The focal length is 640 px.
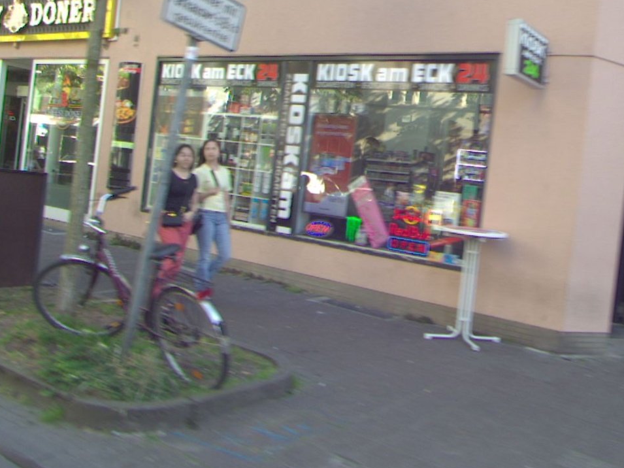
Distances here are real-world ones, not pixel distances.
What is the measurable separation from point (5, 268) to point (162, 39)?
4.77m

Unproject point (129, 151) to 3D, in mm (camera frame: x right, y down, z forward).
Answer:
(-2795, -1249, 10723)

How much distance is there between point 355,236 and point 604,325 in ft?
10.5

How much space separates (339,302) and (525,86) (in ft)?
10.7

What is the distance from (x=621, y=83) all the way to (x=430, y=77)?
2119 millimetres

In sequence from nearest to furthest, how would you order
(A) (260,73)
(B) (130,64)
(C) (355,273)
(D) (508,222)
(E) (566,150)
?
(E) (566,150), (D) (508,222), (C) (355,273), (A) (260,73), (B) (130,64)

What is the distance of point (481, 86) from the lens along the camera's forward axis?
6733 mm

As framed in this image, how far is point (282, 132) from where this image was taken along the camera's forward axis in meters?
8.60

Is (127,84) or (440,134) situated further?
(440,134)

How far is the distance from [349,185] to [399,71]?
4.83ft

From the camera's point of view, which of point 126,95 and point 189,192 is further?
point 126,95

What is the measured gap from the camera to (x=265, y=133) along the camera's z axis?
8891 millimetres

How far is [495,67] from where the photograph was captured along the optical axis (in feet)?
21.7

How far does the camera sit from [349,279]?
7.86 m

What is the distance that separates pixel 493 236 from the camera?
607cm

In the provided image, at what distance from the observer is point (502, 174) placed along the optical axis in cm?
657

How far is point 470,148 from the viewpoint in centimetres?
1197

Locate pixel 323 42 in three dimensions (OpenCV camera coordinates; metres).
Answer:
(0.15, -2.34, 8.19)

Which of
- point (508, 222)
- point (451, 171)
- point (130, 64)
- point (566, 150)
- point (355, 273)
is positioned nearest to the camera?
point (566, 150)

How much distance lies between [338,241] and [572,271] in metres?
3.11

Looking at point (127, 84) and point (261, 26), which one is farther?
point (127, 84)

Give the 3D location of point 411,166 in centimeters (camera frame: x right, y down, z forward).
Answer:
(195, -127, 1241)

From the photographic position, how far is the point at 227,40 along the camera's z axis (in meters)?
4.26
